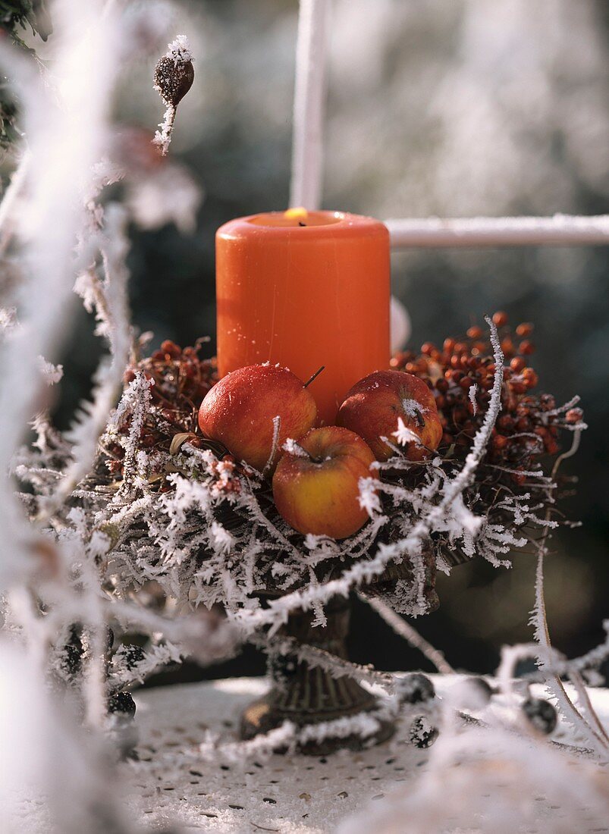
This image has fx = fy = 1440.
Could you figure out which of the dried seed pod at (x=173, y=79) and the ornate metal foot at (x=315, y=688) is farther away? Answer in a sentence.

I think the ornate metal foot.

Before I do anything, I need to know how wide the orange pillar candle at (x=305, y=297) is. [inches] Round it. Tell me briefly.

Around 4 inches across.

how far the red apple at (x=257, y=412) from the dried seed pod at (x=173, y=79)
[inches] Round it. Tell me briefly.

approx 6 inches

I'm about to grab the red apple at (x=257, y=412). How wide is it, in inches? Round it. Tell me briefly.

Something like 2 inches.

